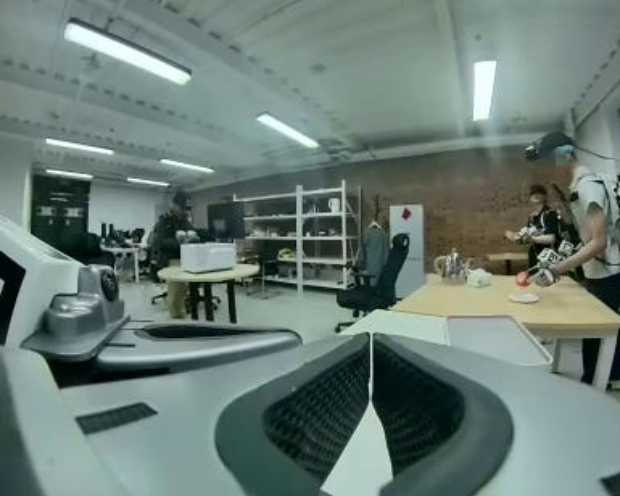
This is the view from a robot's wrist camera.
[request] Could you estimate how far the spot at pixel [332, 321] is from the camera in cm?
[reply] 307 centimeters.
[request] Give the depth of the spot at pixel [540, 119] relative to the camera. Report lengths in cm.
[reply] 235 centimeters.
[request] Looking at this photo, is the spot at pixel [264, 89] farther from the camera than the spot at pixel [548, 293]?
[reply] Yes.
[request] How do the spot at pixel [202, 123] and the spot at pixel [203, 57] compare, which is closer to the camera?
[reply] The spot at pixel [203, 57].
